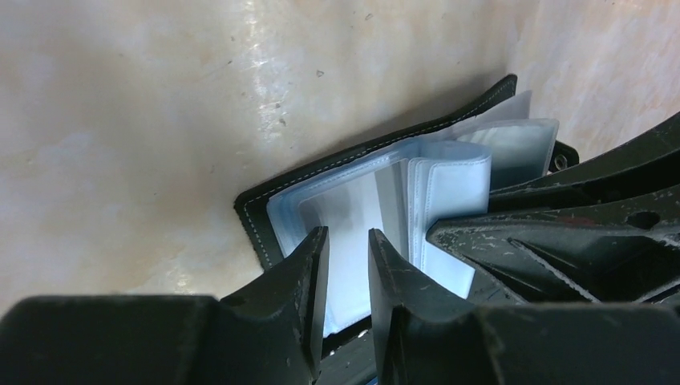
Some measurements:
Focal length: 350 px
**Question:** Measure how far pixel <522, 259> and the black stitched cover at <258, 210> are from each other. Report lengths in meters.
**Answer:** Approx. 0.117 m

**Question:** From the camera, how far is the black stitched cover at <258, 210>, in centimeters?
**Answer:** Approx. 13.5 cm

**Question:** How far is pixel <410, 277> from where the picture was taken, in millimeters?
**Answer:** Approx. 91 mm

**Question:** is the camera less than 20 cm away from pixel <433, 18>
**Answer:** Yes

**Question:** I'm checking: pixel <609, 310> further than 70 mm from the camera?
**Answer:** No

